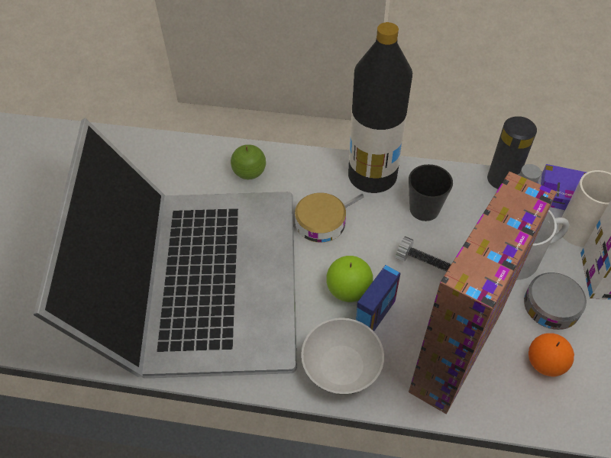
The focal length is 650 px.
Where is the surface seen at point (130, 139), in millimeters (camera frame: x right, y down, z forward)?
(-330, -170, 1235)

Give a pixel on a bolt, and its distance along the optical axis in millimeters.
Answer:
(421, 256), 1040 millimeters

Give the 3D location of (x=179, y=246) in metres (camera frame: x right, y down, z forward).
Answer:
(-0.207, 0.029, 1.071)

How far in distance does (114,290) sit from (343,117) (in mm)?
1551

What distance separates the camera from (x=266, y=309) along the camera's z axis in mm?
999

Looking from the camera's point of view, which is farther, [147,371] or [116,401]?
[116,401]

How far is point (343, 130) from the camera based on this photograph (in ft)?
7.631

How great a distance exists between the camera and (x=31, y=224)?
1.118m

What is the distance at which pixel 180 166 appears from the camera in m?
1.192

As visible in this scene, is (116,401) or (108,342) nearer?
(108,342)

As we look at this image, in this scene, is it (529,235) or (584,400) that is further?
(584,400)

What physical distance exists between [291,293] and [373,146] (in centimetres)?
27.2

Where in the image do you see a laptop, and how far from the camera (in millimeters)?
[169,272], 1040 millimeters

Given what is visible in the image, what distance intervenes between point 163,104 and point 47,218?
1373 mm

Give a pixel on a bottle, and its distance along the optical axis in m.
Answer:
[379, 112], 0.995 m

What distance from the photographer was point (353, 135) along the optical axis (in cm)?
107.0

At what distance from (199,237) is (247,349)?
0.724 ft

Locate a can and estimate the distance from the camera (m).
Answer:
[320,217], 1.074 m

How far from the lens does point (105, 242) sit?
3.096ft

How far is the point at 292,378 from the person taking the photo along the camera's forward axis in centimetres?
94.4

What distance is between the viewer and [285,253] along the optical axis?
106.0 cm
